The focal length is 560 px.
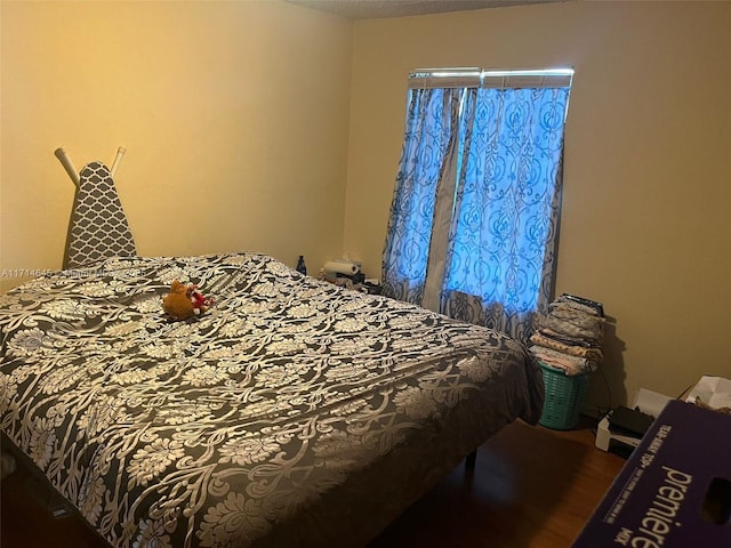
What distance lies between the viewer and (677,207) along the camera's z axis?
9.62ft

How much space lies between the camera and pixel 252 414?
5.82ft

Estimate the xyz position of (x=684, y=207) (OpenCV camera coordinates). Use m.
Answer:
(1.67, -0.35, 2.91)

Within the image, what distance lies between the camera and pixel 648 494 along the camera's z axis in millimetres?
868

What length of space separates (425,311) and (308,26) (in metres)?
2.12

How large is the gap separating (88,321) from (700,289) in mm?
2975

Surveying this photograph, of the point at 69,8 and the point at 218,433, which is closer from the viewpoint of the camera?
the point at 218,433

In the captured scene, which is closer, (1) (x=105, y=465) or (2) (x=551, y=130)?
(1) (x=105, y=465)

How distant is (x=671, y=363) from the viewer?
9.96ft

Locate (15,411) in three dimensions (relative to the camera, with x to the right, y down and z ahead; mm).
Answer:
(-1206, 474, 1919)

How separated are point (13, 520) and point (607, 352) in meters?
3.00

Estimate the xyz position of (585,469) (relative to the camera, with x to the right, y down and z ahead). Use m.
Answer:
(1.07, 0.95, 2.71)

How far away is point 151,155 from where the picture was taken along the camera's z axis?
3.02 metres

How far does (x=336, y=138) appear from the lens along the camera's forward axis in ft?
13.5

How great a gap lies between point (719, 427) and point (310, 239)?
326 cm

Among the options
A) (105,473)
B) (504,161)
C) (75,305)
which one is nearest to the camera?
(105,473)

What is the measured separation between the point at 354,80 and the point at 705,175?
242cm

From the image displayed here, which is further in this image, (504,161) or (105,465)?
(504,161)

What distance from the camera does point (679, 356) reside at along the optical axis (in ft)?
9.86

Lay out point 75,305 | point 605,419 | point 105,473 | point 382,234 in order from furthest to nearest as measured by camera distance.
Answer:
point 382,234 > point 605,419 > point 75,305 > point 105,473

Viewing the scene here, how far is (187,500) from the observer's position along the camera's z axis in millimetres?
1400

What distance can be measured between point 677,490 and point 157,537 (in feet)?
3.88

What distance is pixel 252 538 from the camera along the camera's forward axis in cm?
137
